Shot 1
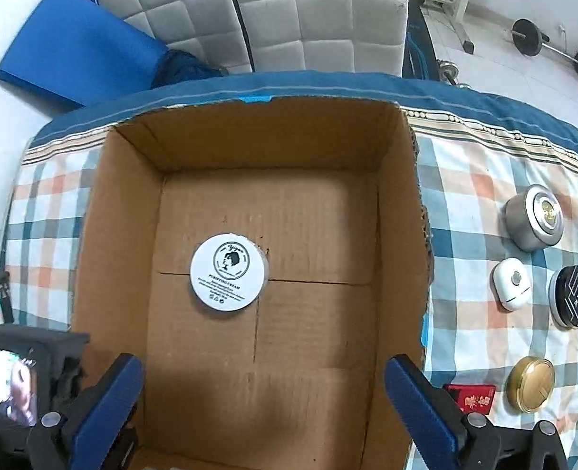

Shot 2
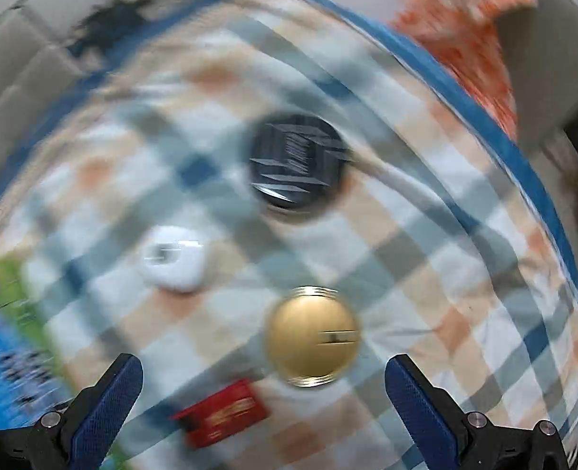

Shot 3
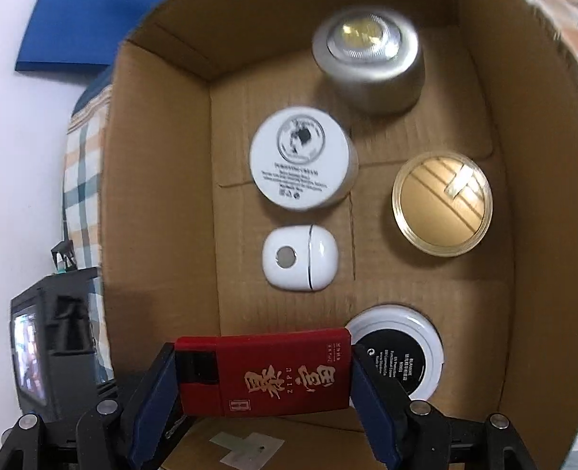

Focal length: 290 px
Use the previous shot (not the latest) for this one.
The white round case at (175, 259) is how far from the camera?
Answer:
Roughly 8.1 inches from the viewpoint.
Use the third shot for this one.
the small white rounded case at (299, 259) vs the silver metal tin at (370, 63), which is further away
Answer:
The small white rounded case is more distant.
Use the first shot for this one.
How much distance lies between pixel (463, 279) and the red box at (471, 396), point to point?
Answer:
Around 5.0 inches.
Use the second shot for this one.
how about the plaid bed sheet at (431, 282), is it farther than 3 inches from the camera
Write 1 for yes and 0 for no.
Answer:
1
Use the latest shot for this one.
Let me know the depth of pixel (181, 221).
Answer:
Looks like 8.8 inches.
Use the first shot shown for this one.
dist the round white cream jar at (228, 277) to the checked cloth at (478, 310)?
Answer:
roughly 10.2 inches
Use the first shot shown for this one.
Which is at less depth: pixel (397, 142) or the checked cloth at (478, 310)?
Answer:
It's pixel (397, 142).
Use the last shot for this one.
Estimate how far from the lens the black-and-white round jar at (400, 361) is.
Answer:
Approximately 6.2 inches.
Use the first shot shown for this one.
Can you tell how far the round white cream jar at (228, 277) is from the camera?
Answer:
It's about 9.9 inches away.
